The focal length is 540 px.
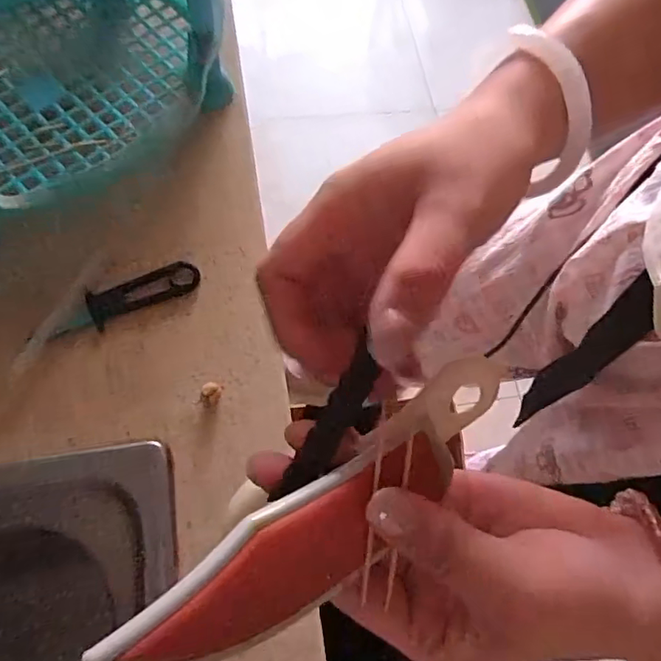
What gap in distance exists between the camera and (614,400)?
1.253ft

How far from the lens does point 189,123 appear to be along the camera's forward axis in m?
0.394

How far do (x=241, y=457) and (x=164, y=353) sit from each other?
0.084 m

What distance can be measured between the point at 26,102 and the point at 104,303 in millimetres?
168

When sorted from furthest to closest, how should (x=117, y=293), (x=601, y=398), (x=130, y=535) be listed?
(x=601, y=398), (x=117, y=293), (x=130, y=535)

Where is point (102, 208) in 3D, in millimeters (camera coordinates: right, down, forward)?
(-151, -81, 360)

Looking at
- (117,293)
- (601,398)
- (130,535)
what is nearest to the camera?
(130,535)

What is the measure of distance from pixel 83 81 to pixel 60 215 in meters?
0.124

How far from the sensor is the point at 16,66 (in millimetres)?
399

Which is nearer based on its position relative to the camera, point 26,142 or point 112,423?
point 112,423

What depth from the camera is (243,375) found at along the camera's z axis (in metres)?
0.349

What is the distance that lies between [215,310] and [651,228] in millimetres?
277

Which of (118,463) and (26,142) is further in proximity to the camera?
(26,142)

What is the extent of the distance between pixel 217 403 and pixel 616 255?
28.1 centimetres

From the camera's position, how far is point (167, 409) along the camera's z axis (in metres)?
0.330

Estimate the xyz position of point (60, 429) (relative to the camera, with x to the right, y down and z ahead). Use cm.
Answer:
(-15.8, 5.8, 31.7)

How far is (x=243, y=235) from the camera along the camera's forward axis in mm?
382

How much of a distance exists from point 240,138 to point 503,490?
307 mm

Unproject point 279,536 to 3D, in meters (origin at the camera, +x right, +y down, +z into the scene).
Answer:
(-0.015, 0.059, 0.156)

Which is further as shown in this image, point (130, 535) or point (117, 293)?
point (117, 293)

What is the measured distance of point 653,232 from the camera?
1.065 feet

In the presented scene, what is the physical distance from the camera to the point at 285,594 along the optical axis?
15.4cm

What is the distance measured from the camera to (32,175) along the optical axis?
0.365 meters
